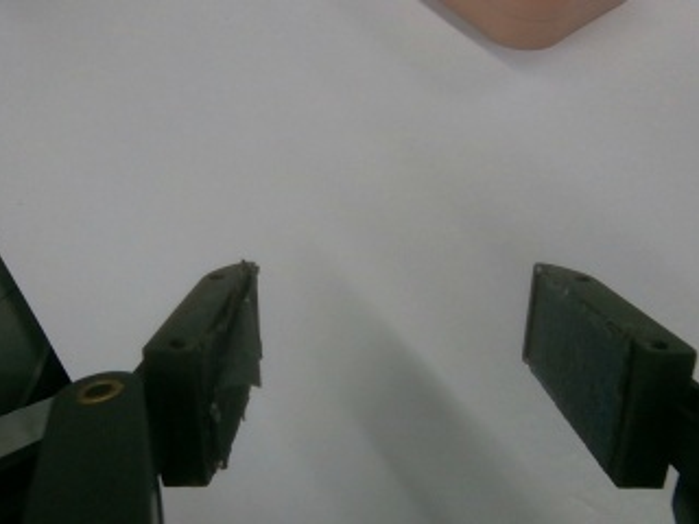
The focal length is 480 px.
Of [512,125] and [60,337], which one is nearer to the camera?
[60,337]

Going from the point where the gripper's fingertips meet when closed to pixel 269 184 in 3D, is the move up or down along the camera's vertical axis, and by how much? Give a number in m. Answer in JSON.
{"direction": "up", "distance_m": 0.036}

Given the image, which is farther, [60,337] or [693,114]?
[693,114]

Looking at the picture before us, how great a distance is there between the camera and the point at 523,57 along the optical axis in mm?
207

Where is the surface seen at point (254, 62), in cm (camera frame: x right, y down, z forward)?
(-4.1, -8.7, 20.5)

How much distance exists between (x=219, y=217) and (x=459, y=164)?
0.093 meters

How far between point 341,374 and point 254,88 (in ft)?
0.407

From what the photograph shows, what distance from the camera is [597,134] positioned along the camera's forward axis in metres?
0.189

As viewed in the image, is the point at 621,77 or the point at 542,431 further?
the point at 621,77

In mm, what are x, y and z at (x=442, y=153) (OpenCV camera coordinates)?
(36, -42, 185)

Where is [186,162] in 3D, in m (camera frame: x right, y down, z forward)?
(-0.063, -0.038, 0.183)

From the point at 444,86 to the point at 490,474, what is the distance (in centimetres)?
14.9

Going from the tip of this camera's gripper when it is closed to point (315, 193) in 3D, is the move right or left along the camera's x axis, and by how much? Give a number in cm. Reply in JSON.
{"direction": "left", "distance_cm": 2.1}

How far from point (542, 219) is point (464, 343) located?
0.057 metres

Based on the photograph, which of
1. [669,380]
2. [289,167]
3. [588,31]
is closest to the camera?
[669,380]

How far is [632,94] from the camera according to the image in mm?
198

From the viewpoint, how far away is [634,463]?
0.072 m

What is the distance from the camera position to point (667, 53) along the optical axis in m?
0.208

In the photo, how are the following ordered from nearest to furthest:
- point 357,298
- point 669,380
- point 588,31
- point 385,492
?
point 669,380, point 385,492, point 357,298, point 588,31

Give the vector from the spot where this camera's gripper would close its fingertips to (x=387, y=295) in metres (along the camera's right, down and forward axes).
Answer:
(0.004, 0.005, 0.049)

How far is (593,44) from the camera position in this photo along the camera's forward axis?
0.210 metres

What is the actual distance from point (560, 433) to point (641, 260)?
6.9cm

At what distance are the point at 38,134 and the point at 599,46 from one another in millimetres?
241

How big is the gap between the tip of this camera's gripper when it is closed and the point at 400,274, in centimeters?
5.3

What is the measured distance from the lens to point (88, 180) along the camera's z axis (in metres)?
0.180

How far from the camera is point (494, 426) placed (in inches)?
5.70

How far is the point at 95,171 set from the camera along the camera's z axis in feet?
0.595
